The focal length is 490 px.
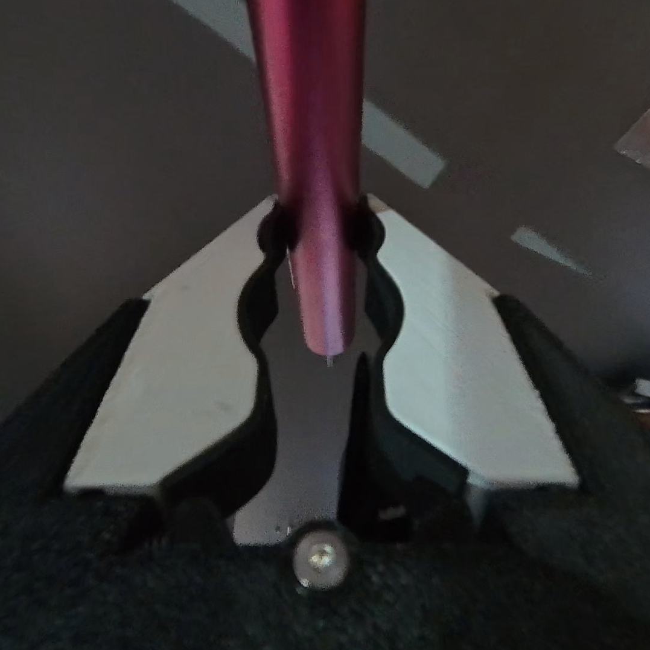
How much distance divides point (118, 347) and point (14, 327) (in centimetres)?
17.0

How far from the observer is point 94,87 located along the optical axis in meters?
0.137

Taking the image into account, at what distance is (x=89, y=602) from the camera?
2.10 inches

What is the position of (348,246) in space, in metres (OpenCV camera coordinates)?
(0.006, -0.021, 0.121)

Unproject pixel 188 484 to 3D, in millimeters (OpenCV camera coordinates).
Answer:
(-18, 20, 69)

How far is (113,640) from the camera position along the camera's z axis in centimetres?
5.1

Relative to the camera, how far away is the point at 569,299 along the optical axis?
0.191 metres

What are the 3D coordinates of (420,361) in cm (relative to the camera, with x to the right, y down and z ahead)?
(1.6, 0.5, 8.2)

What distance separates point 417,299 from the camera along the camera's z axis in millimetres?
94

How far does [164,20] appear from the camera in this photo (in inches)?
4.83

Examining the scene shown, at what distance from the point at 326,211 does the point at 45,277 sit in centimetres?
14.5

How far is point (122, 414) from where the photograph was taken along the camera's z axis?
75 millimetres

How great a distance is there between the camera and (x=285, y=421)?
0.866 feet

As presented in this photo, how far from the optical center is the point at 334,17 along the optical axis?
6.7 cm
